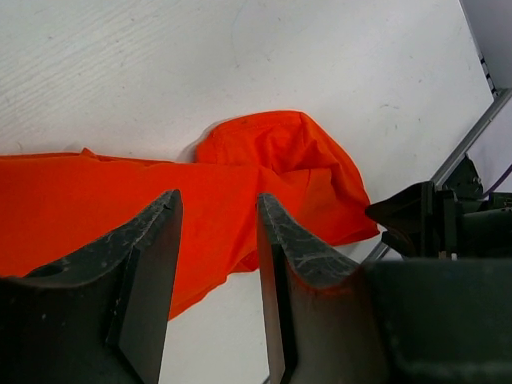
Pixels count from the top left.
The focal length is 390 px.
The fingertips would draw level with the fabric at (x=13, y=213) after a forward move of 6.2 cm.
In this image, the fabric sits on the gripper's left.
